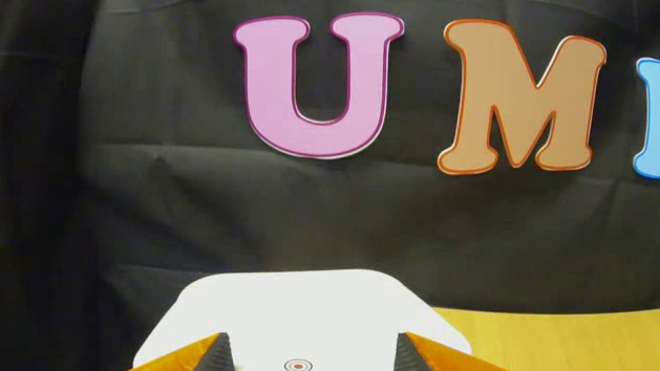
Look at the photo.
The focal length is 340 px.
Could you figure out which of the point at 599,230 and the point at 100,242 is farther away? Farther: the point at 100,242
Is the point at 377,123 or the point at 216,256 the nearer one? Looks like the point at 377,123.
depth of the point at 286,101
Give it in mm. Depth: 582 millimeters.
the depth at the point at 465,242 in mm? It's about 592 millimeters away.
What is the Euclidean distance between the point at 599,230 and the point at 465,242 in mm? I'd say 302 millimeters.
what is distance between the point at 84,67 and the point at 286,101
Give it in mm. The distance is about 539 millimeters.
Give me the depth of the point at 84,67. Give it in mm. Roughly 595 millimeters.
